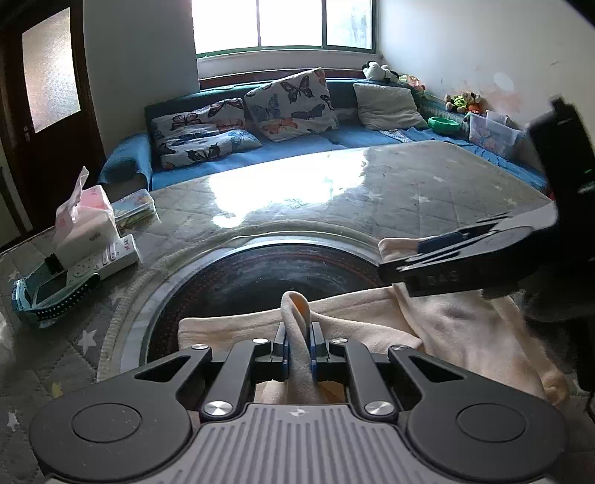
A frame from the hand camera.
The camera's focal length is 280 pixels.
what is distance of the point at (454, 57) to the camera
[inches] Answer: 65.0 inches
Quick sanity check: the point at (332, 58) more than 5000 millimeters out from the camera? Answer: no
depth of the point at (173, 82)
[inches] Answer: 57.0 inches
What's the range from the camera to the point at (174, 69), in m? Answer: 1.402 meters
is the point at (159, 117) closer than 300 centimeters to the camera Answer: yes
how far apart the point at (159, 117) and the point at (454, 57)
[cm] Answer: 244.8 centimeters
